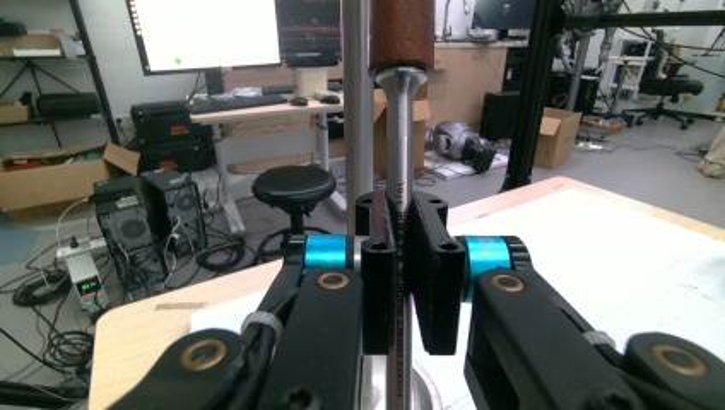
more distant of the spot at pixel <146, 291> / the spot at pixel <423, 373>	The spot at pixel <146, 291>.
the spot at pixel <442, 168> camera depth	274 centimeters.
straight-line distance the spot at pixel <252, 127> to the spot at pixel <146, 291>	107 centimeters.
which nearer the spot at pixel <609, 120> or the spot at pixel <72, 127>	The spot at pixel <72, 127>.
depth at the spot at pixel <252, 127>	216 centimeters.
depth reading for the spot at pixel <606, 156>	321 centimeters.
